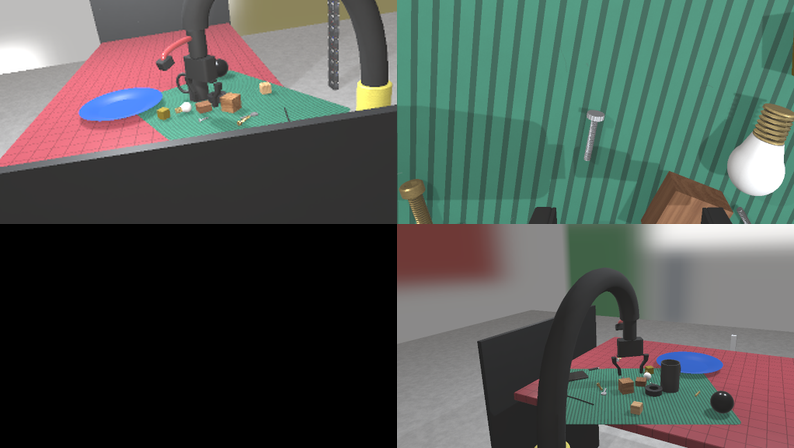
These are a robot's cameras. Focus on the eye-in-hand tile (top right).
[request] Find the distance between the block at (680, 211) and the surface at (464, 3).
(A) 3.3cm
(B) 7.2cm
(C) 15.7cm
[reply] C
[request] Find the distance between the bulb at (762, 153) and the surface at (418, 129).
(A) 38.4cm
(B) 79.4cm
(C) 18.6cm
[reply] C
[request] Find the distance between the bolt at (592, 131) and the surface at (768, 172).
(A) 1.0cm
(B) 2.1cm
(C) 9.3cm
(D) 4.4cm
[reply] C
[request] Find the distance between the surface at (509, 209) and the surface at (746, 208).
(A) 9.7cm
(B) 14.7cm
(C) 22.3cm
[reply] B
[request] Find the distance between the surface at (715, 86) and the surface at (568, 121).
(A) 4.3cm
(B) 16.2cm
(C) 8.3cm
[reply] C
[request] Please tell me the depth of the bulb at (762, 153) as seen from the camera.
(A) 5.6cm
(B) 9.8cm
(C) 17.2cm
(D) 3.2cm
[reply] C
